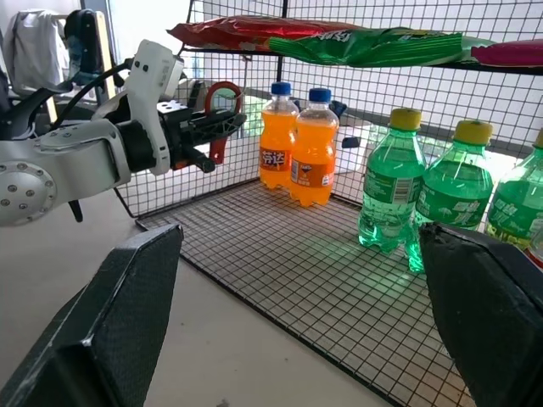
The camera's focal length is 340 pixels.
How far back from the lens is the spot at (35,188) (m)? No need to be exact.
approximately 0.25 m
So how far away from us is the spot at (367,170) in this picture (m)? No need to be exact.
approximately 0.35 m
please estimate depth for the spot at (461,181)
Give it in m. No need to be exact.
approximately 0.29 m
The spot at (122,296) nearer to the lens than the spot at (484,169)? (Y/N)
Y
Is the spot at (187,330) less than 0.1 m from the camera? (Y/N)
N
